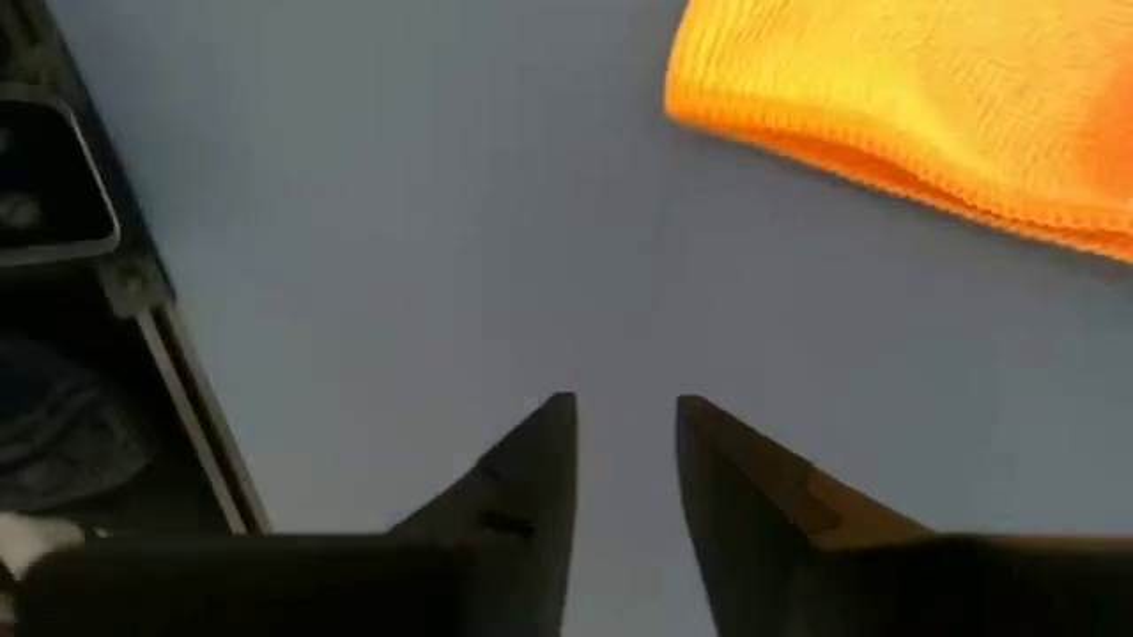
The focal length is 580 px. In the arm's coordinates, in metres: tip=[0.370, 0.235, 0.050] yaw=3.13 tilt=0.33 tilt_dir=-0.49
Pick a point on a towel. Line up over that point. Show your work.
Towel: at (921, 98)
Spot straight below the gripper: (657, 356)
Error right in the picture: about 0.055 m
Error up in the picture: about 0.064 m
Picture right, in the arm's axes = (cos(yaw), sin(yaw)) = (cos(3.13), sin(3.13)) = (-1.000, 0.012)
Picture up, in the arm's axes = (-sin(yaw), cos(yaw)) = (-0.012, -1.000)
Move = error right * picture right + error up * picture up = 0.055 * (-1.000, 0.012) + 0.064 * (-0.012, -1.000) = (-0.056, -0.063) m
New position = tip + move = (0.370, 0.235) + (-0.056, -0.063) = (0.314, 0.172) m
Length of the move = sqrt((-0.056)^2 + (-0.063)^2) = 0.084 m
Already lined up (within 0.02 m)? 0.084 >= 0.02, so no
